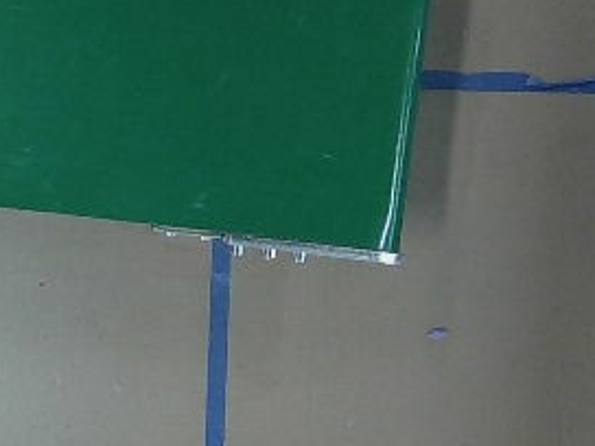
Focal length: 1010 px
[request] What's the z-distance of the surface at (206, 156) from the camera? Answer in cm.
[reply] roughly 45.1cm
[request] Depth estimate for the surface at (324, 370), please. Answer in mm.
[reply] roughly 538mm
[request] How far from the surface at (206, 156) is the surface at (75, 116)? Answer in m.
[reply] roughly 0.061m
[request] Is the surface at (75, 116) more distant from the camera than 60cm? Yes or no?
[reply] no
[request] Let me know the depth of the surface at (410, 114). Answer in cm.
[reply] roughly 46.3cm
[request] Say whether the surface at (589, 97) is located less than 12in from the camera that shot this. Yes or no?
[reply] no
